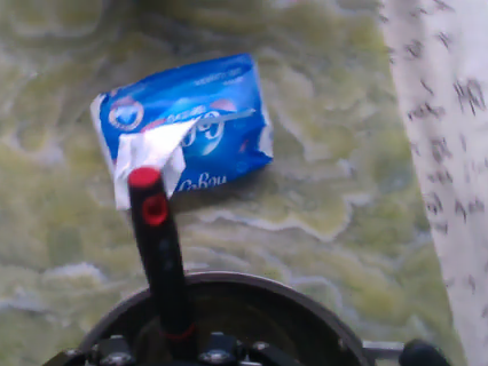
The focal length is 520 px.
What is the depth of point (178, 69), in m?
0.453
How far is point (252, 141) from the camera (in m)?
0.442
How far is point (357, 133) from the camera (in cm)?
47.7
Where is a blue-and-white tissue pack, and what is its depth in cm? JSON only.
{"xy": [181, 124], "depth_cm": 43.6}
